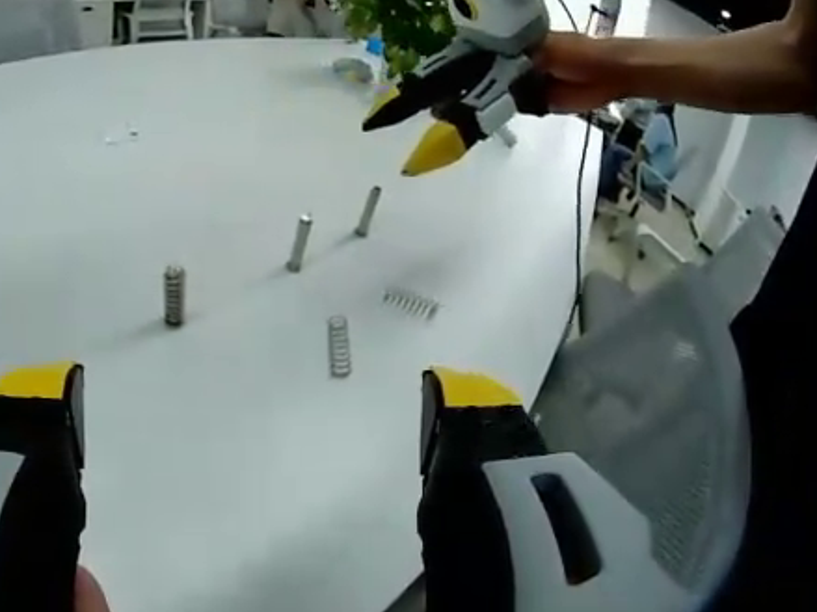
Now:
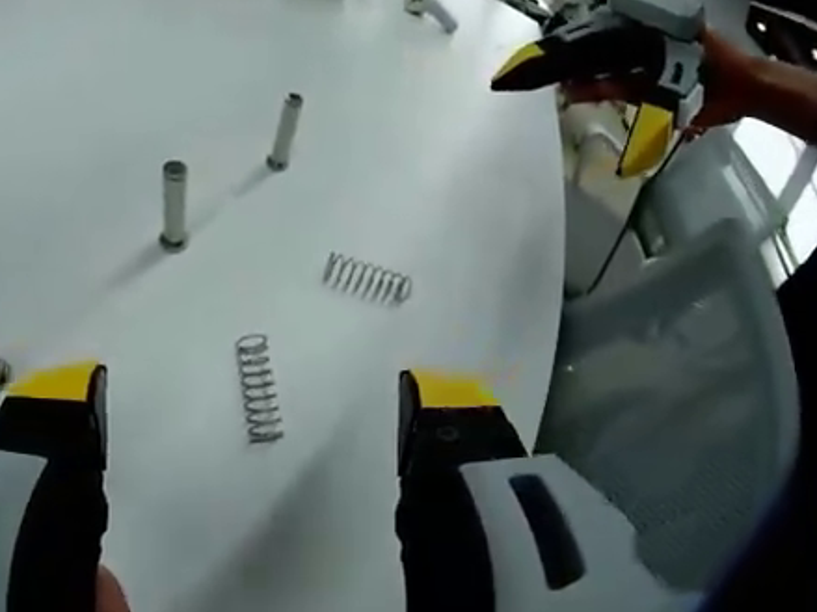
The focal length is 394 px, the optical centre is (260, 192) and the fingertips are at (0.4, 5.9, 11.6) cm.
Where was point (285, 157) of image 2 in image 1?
[367, 229]
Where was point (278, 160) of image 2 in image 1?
[362, 231]
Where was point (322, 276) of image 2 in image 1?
[383, 299]
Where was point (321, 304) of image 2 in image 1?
[381, 313]
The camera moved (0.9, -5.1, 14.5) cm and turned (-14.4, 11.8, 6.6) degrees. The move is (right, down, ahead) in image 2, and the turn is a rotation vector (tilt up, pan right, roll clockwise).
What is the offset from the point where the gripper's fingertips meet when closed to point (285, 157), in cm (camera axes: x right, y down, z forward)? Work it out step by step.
Same point in image 1: (367, 229)
Lens distortion: small
Corrected for the turn = (367, 229) rotated by (14.4, -11.8, -6.6) degrees = (282, 122)
Shift in y = 122 − 157 = -35 px
Pixels from centre = 122 − 192 = -70 px
Depth = (focal length × move down − pixels from centre × move ahead) / shift = (394 × (-5.1) − (-70) × 14.5) / (-35) = (-2009.4 − (-1015)) / (-35) = -994.4 / (-35) = 28.4 cm
Right of the camera = (x − centre x) × depth / focal length = (285 − 260) × 28.4 / 394 = 1.8 cm
Down from the camera = (y − centre y) × depth / focal length = (157 − 192) × 28.4 / 394 = -2.5 cm
From the fingertips = (right, down, depth) − fingertips = (1.8, -2.5, 28.4) − (0.4, 5.9, 11.6) = (1.4, -8.4, 16.8) cm
Is that point where the fingertips would close? no
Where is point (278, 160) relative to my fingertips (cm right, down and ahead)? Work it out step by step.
Same point in image 1: (362, 231)
Lens distortion: small
Corrected for the turn = (362, 231) rotated by (14.4, -11.8, -6.6) degrees = (277, 124)
Shift in y = 124 − 160 = -36 px
Pixels from centre = 124 − 192 = -68 px
Depth = (focal length × move down − pixels from centre × move ahead) / shift = (394 × (-5.1) − (-68) × 14.5) / (-36) = (-2009.4 − (-986)) / (-36) = -1023.4 / (-36) = 28.4 cm
Right of the camera = (x − centre x) × depth / focal length = (278 − 260) × 28.4 / 394 = 1.3 cm
Down from the camera = (y − centre y) × depth / focal length = (160 − 192) × 28.4 / 394 = -2.3 cm
From the fingertips = (right, down, depth) − fingertips = (1.3, -2.3, 28.4) − (0.4, 5.9, 11.6) = (0.9, -8.2, 16.8) cm
Is that point where the fingertips would close? no
